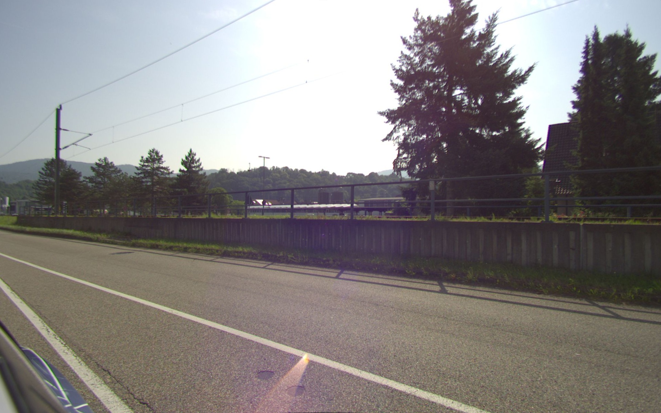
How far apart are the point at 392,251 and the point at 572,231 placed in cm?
378

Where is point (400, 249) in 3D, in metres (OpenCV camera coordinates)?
(1.89, 1.07, 8.64)

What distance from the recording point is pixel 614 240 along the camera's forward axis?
6172 millimetres

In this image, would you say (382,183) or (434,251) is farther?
(382,183)

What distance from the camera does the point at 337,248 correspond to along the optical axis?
9.82 meters

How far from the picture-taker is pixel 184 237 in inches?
585

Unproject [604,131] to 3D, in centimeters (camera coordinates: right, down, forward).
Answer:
(1943, -498, 2396)

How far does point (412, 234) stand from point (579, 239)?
3.32 m

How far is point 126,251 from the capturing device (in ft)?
43.3

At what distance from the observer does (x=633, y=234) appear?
19.6ft

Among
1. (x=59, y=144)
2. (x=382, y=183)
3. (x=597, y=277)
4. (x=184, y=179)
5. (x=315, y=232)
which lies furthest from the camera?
(x=184, y=179)

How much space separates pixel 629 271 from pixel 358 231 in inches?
219

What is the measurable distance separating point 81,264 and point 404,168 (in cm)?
1881

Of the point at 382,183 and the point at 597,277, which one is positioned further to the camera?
the point at 382,183

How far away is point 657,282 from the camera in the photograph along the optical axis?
215 inches

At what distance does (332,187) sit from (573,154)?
23.2 meters

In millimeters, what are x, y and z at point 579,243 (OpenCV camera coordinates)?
(4782, 705, 6450)

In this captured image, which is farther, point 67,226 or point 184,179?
point 184,179

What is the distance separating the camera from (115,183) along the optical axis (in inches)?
2529

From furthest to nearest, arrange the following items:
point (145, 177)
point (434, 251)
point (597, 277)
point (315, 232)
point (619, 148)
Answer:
point (145, 177) → point (619, 148) → point (315, 232) → point (434, 251) → point (597, 277)

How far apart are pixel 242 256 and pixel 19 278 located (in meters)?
5.28

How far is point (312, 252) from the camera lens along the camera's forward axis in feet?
32.5

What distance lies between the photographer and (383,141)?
2785 cm
